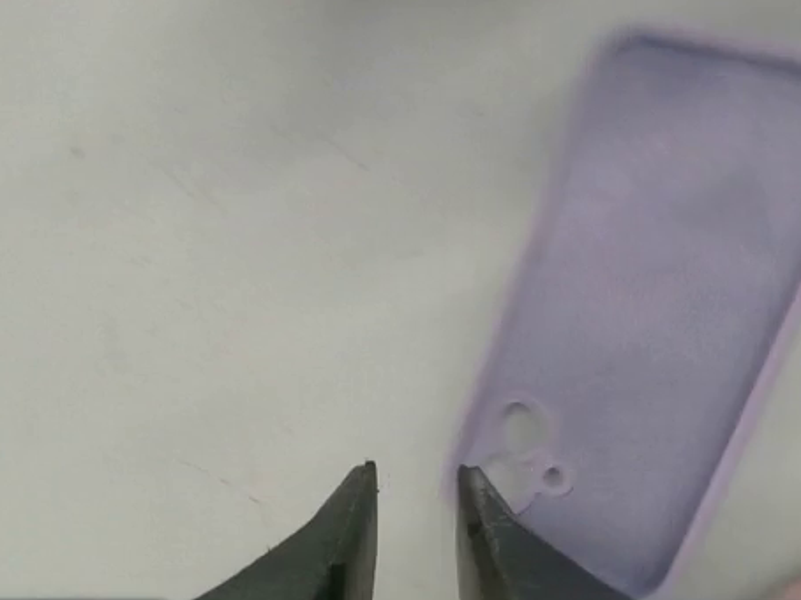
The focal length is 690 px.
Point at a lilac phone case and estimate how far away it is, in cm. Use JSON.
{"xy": [674, 255], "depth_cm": 19.3}
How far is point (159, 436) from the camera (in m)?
0.318
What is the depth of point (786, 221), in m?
0.178
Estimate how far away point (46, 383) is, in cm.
36.4
